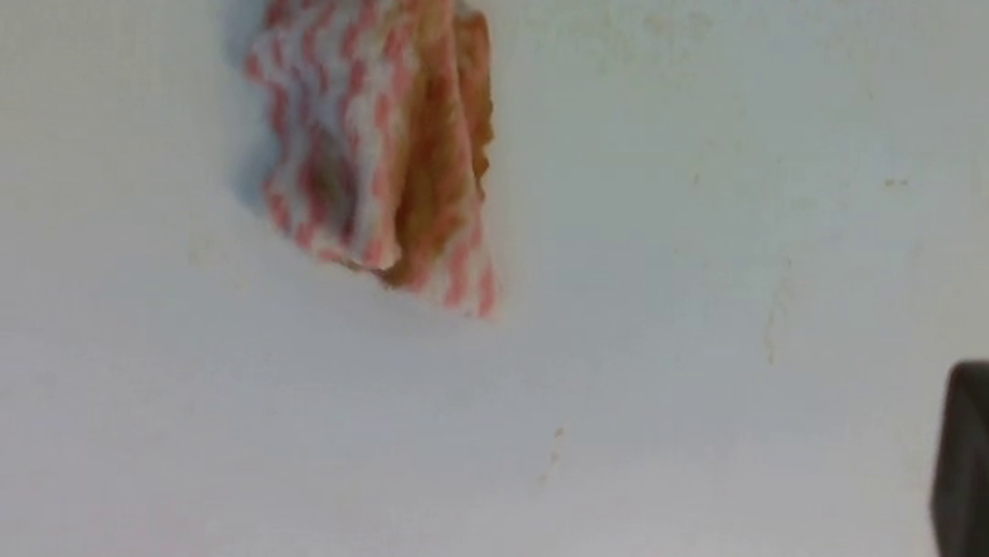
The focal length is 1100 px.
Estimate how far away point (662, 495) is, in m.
0.406
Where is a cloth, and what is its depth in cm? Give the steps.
Position in the image: (369, 54)
Edge pixels: (273, 129), (489, 123)
Span in the image = √((489 - 273)² + (129 - 123)²) = 216 px
Actual span ≈ 7.0 cm
Depth = focal length · actual span / span in the image = 1100 · 7.0 / 216 = 35.6 cm
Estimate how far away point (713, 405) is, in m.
0.413
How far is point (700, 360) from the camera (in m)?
0.412
